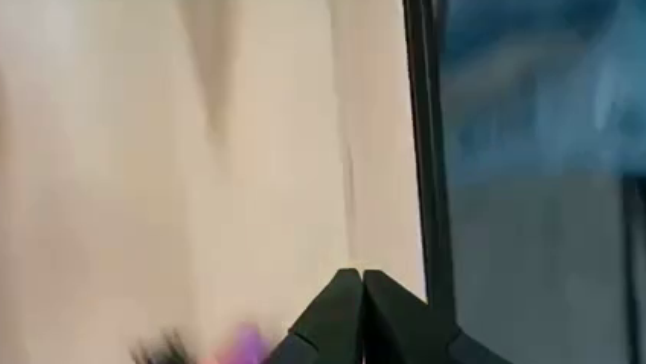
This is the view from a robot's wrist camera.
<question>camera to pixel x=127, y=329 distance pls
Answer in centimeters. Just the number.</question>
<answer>22.4</answer>
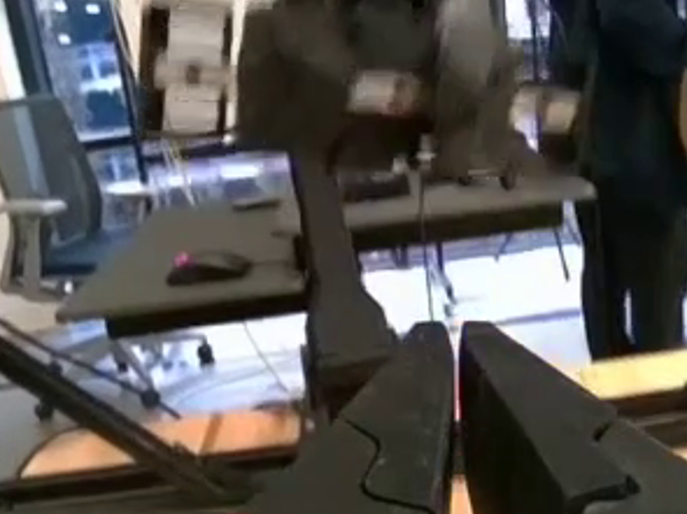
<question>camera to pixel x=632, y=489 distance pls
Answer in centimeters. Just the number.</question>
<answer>6.0</answer>
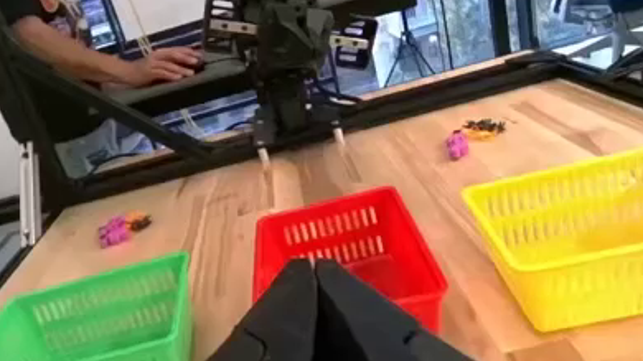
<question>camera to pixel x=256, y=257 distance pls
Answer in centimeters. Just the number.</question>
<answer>37.4</answer>
